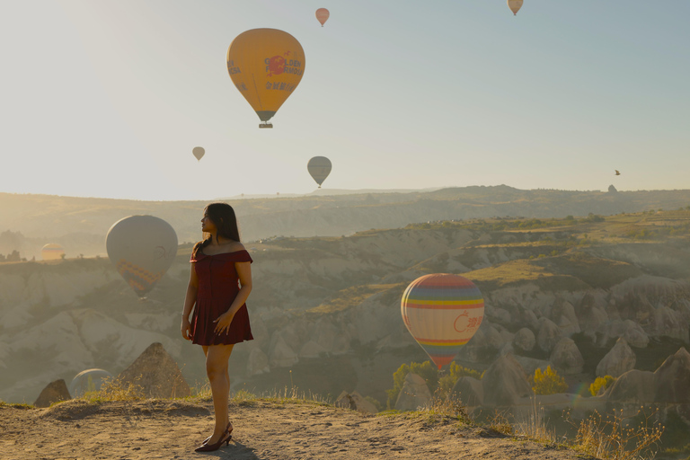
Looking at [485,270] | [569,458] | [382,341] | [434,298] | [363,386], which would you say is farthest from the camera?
[485,270]

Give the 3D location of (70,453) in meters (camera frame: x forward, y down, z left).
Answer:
(6.05, 2.26, 2.78)

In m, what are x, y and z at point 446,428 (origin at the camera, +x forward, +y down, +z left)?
(7.18, 2.38, -1.23)

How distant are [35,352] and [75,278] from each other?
17.1m

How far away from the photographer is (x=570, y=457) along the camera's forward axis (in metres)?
5.98

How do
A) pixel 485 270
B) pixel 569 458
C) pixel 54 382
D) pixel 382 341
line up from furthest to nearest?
1. pixel 485 270
2. pixel 382 341
3. pixel 54 382
4. pixel 569 458

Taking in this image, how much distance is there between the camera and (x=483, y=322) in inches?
1934

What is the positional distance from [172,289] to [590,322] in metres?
41.6

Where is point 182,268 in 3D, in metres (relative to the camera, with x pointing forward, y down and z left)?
(68.44, 4.38, 18.58)

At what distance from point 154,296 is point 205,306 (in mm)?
59160

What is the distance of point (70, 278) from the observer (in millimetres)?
64625

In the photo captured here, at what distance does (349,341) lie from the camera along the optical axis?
167ft

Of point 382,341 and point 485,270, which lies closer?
point 382,341

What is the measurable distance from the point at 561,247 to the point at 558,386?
41740mm

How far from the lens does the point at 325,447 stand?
6.31 meters

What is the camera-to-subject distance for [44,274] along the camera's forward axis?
6347 cm

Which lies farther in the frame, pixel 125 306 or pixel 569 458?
pixel 125 306

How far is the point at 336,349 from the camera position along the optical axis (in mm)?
49406

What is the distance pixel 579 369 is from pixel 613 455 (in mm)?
38827

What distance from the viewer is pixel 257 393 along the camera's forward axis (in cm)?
3866

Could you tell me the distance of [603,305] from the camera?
52969 mm

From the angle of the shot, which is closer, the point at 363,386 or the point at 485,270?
the point at 363,386

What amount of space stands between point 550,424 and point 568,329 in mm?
24172
